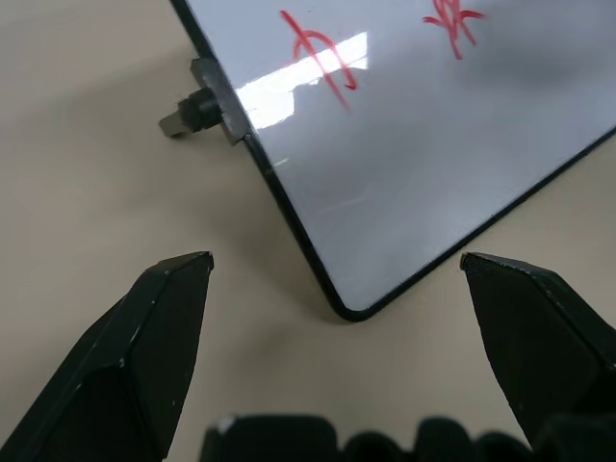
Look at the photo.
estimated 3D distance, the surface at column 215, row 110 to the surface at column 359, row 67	6.2 centimetres
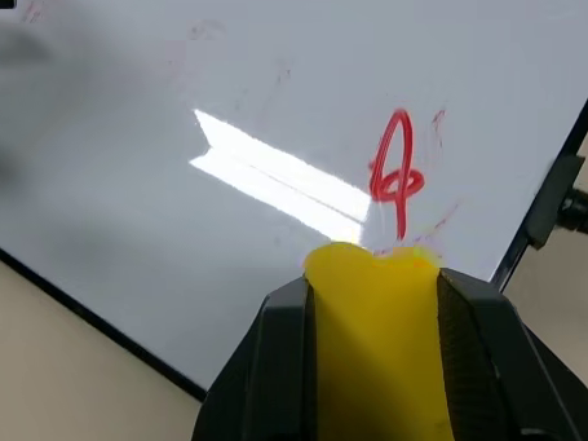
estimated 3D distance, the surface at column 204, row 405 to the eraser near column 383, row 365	3.7 centimetres
